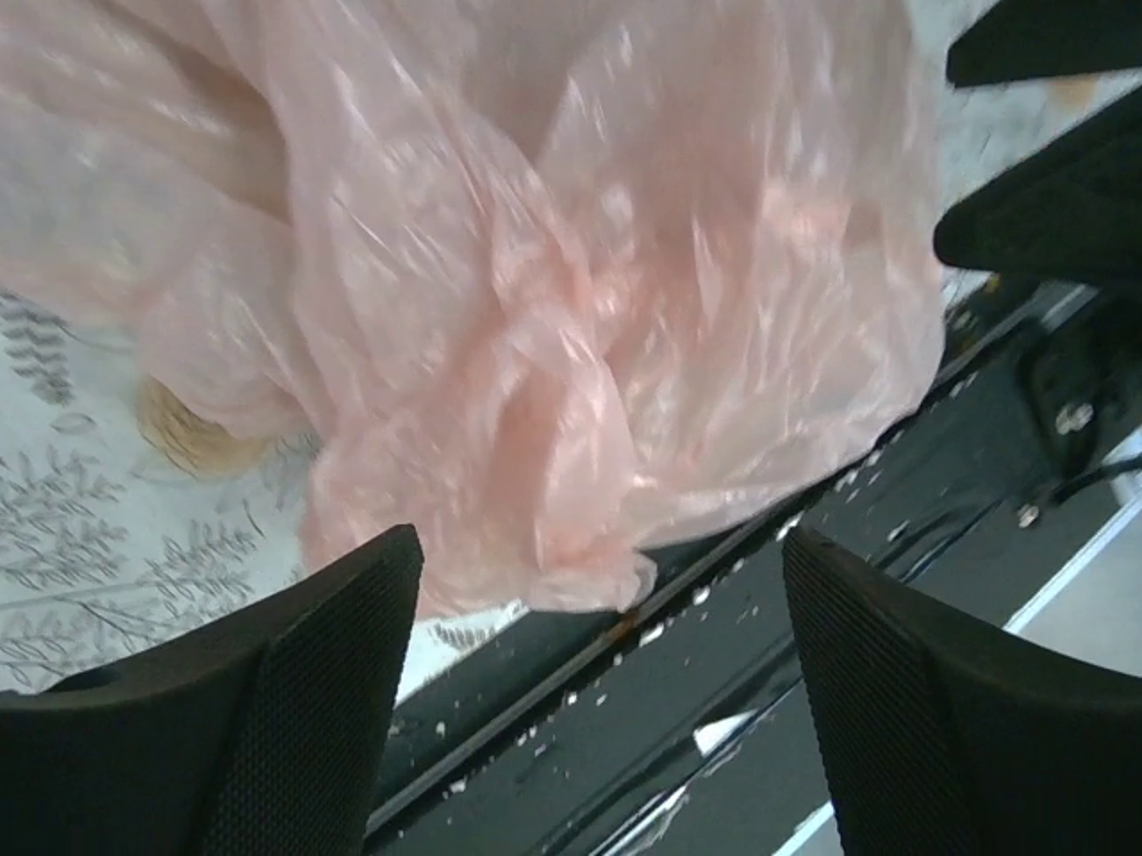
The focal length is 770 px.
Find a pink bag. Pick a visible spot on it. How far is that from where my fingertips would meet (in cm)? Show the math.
Where the fingertips would meet: pixel (604, 533), depth ≈ 14.9 cm
Pink bag: pixel (504, 236), depth ≈ 17.9 cm
Ahead = object depth - fingertip depth = 17.9 - 14.9 = 3.0 cm
Right of the fingertips ≈ -2.4 cm
Down from the fingertips ≈ -6.5 cm
Total distance = √(ahead² + right² + down²) = √(3.0² + (-2.4)² + (-6.5)²) = 7.6 cm
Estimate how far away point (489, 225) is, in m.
0.179
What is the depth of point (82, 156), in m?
0.212
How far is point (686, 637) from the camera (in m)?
0.302
